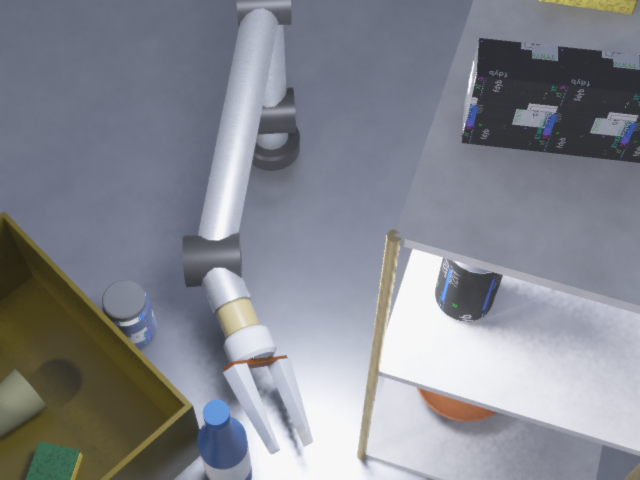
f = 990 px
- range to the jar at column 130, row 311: 1.31 metres.
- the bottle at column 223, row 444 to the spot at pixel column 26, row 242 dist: 0.39 metres.
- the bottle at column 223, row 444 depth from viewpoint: 1.15 metres.
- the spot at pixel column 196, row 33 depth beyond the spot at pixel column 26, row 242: 0.40 metres.
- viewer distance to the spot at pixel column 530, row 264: 0.81 metres.
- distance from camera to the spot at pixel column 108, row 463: 1.31 metres.
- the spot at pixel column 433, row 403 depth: 1.33 metres.
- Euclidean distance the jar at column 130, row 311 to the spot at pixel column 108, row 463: 0.20 metres.
